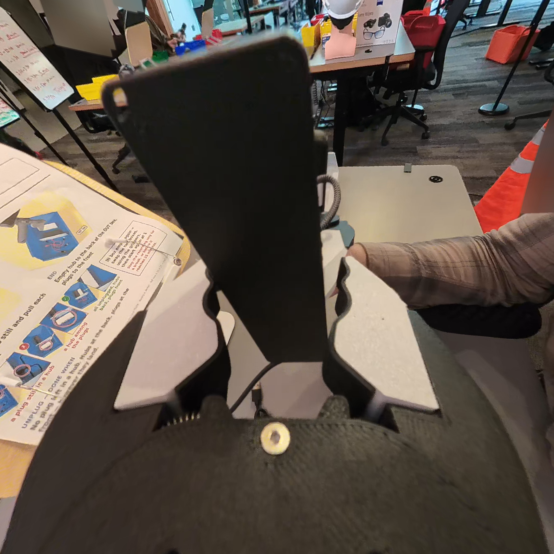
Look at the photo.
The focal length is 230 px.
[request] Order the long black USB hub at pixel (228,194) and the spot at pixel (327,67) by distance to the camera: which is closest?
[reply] The closer one is the long black USB hub at pixel (228,194).
